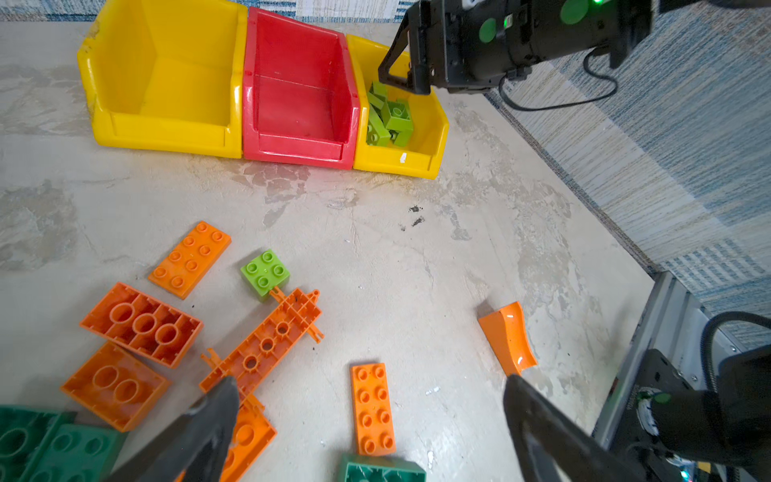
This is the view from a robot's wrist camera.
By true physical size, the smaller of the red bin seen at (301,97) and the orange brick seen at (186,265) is the orange brick.
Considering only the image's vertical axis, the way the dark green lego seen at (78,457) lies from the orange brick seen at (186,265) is down.
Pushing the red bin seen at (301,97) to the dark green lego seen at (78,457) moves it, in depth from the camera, closer
